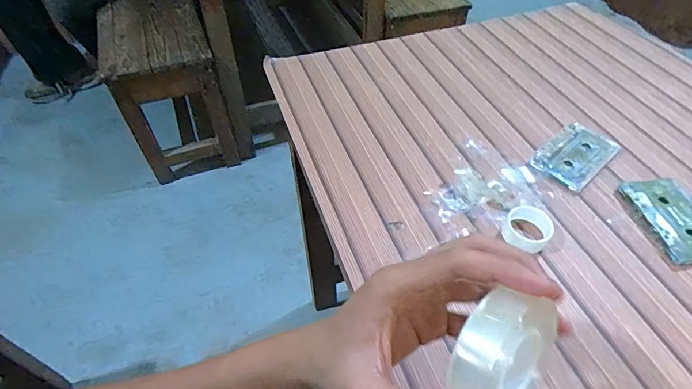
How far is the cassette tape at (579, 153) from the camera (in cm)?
48.5
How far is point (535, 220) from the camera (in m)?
0.402
